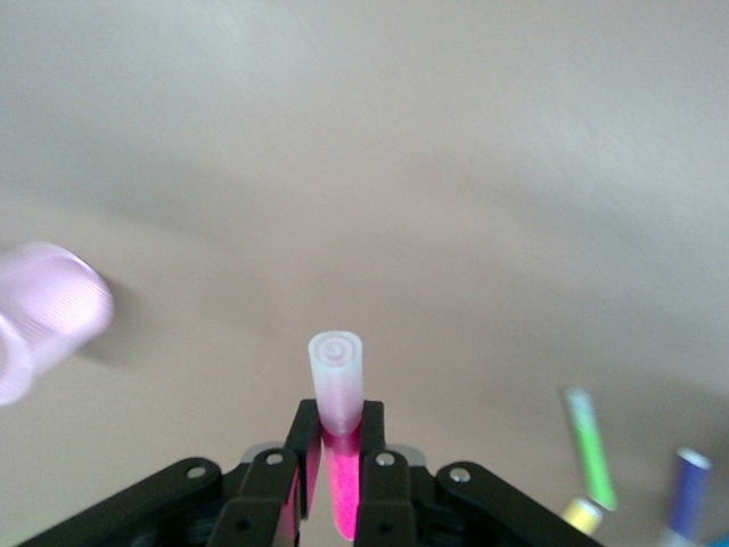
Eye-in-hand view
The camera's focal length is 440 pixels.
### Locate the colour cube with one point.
I can't see the colour cube here.

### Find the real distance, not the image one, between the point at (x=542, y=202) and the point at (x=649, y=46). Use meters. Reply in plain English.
From the point at (x=542, y=202) to the point at (x=649, y=46) it is 0.120 metres.

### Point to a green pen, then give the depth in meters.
(x=589, y=447), 0.408 metres

